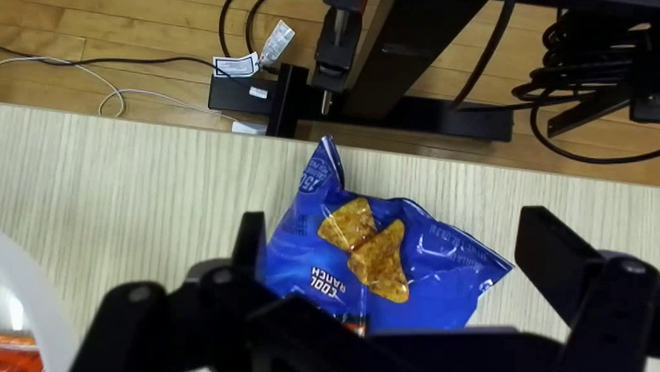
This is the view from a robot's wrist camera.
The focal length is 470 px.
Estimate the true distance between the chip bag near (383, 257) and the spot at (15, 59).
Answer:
About 1.049 m, straight-line.
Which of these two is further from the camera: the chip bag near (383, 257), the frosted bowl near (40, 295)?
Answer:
The chip bag sits farther back.
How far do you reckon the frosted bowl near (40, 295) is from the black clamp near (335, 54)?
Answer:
Close to 0.199 m.
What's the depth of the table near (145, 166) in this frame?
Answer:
The table near (145, 166) sits about 0.272 m away.
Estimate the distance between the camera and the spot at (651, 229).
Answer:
0.300 m or so.
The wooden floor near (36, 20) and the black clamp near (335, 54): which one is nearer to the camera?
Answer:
That would be the black clamp.
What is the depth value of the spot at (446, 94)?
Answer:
About 1.009 m.
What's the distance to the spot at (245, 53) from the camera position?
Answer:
That's 1.006 m.
